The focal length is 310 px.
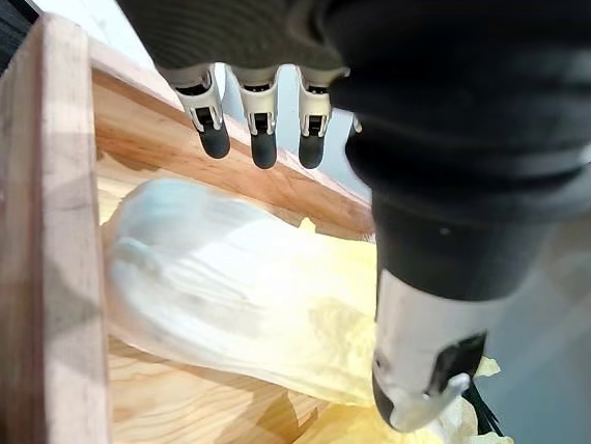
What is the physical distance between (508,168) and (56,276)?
12.9cm

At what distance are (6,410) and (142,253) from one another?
0.07m

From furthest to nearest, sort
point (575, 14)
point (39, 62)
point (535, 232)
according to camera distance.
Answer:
point (39, 62) > point (535, 232) > point (575, 14)

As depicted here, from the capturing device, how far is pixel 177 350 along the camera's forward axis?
0.476ft

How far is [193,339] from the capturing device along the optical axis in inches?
5.69

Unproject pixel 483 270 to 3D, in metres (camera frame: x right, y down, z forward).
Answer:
(0.045, 0.012, 0.074)

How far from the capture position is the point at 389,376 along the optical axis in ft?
0.33

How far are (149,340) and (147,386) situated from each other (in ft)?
0.12

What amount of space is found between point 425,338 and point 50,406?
0.352 feet

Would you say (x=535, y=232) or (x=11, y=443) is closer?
(x=535, y=232)

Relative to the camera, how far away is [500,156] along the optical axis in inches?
2.39

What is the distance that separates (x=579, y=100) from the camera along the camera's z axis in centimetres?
5.5

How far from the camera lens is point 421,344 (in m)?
0.08

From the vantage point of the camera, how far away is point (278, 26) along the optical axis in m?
0.07

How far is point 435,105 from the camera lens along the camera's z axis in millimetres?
59

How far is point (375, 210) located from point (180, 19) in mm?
66

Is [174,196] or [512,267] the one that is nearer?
[512,267]

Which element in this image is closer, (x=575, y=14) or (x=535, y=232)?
(x=575, y=14)

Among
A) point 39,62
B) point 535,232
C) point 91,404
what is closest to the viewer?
point 535,232

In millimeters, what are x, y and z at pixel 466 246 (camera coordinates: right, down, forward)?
(40, 6, 74)

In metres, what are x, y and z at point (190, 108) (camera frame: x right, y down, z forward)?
(-0.043, -0.046, 0.131)

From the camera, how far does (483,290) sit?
75mm
